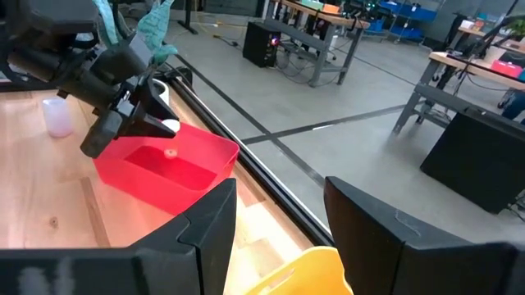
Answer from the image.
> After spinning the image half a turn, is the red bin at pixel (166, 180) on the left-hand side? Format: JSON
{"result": "no"}
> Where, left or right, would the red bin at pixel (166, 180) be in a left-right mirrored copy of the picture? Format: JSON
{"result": "right"}
